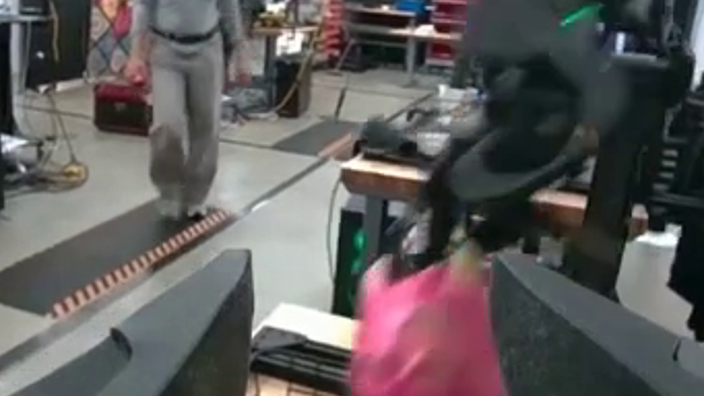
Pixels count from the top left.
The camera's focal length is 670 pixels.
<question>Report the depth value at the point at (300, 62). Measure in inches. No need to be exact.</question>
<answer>The point at (300, 62) sits about 227in away.</answer>
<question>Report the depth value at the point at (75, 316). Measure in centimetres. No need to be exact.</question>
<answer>It's 259cm away.</answer>
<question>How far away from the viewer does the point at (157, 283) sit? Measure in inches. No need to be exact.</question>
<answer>Close to 115in.</answer>
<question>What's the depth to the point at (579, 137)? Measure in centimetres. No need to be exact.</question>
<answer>The camera is 43cm from the point at (579, 137).</answer>
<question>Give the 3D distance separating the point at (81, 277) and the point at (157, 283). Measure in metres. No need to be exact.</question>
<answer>Approximately 0.34m.</answer>
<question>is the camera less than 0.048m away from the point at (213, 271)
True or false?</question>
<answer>false</answer>
